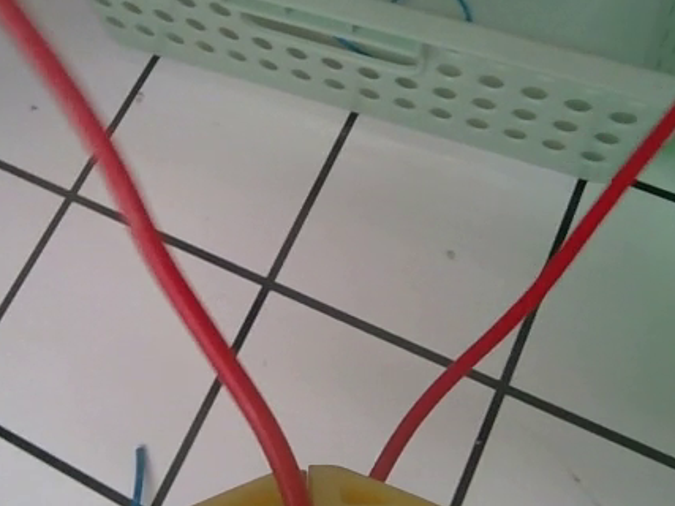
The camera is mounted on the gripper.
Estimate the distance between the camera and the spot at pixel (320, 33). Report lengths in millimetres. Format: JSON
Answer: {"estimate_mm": 231}
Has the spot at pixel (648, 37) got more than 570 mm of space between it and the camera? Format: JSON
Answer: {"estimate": false}
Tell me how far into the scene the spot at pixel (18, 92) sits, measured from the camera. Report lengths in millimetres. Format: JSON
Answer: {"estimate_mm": 290}
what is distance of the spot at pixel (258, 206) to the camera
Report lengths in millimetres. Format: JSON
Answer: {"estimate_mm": 266}
